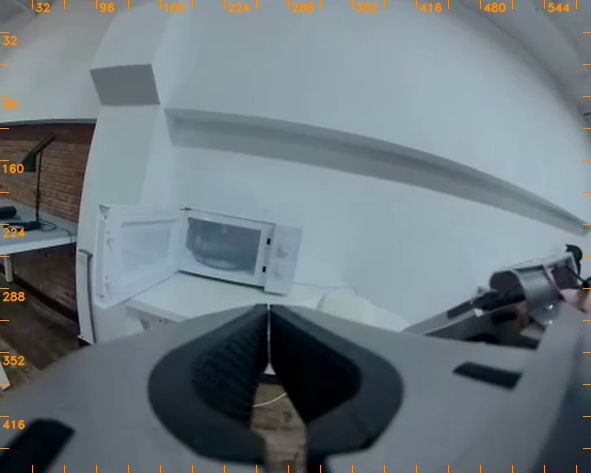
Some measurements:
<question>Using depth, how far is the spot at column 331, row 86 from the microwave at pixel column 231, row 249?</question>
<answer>34.2 in</answer>
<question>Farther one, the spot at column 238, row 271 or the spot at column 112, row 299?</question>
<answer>the spot at column 238, row 271</answer>
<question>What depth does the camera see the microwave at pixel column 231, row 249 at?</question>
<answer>29.9 in</answer>
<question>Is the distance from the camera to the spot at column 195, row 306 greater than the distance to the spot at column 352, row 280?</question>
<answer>no</answer>
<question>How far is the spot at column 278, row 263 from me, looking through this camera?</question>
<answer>28.2 in</answer>
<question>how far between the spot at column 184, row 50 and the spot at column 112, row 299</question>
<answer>45.6 in</answer>
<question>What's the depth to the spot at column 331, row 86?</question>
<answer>32.9 in</answer>
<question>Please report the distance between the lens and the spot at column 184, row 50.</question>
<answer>28.2 in</answer>
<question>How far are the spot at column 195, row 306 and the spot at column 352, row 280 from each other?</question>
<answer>32.7 in</answer>
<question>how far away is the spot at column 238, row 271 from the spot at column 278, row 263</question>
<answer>6.4 in</answer>
